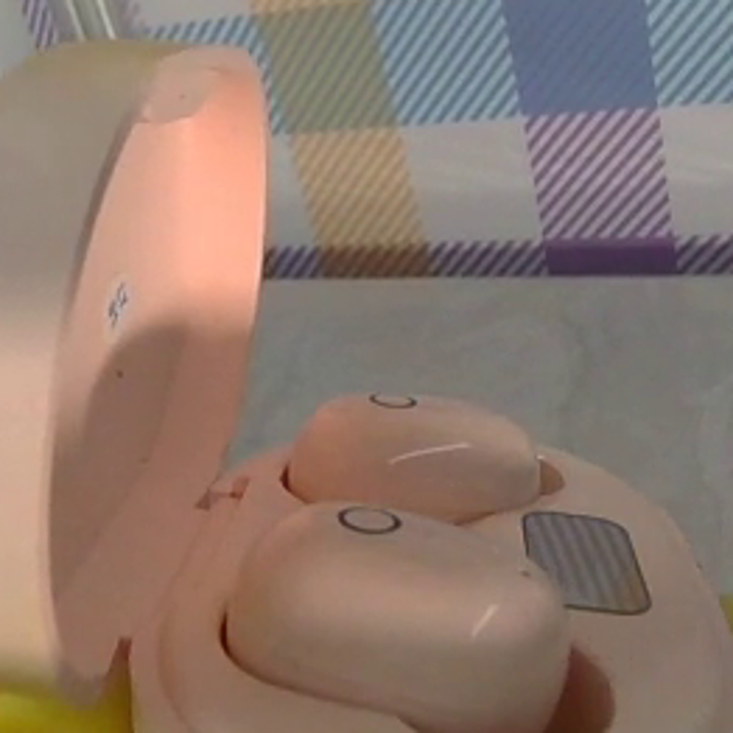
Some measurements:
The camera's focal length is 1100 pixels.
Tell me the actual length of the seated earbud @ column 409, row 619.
~2 cm
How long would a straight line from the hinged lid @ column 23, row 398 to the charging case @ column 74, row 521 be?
~2 cm
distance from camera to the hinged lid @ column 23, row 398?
~5 cm
